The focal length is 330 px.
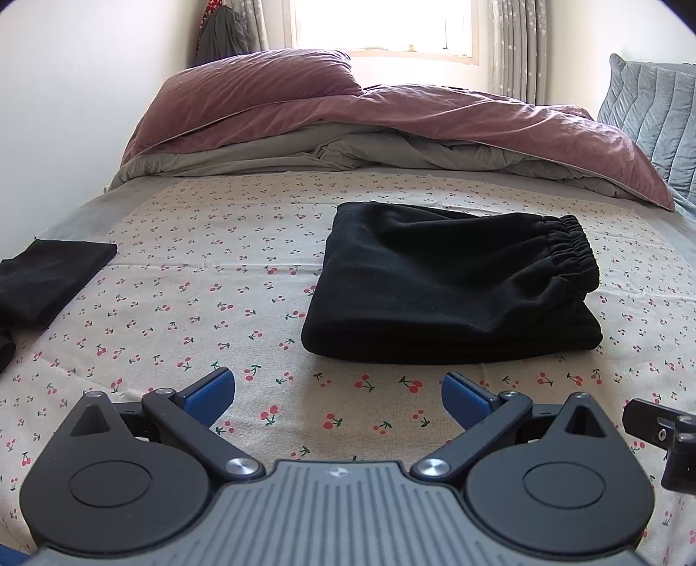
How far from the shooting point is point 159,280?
14.00 inches

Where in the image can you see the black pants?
(448,296)

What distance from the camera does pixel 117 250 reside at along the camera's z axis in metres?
0.426

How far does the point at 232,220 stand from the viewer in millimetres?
479

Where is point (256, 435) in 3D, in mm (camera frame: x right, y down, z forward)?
(-55, 92, 199)

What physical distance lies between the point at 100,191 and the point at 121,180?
674 millimetres

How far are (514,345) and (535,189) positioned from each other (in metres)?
0.563

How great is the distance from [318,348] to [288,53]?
83.9 cm

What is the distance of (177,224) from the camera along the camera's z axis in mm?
481

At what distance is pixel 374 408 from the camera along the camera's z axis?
0.708ft

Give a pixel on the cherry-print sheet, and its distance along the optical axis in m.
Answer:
[209, 305], 0.313 m

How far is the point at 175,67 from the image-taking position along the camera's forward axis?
150.2 cm

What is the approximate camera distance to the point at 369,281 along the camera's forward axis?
25.3 centimetres

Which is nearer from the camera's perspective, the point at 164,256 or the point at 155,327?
the point at 155,327

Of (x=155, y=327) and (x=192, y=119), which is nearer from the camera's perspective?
(x=155, y=327)

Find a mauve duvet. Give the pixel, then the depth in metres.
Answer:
[392,118], 0.621 metres

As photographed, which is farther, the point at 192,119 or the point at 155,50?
the point at 155,50

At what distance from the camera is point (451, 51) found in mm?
1789

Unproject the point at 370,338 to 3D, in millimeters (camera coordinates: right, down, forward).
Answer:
(23, 28, 231)

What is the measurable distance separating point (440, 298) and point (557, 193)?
0.603 m
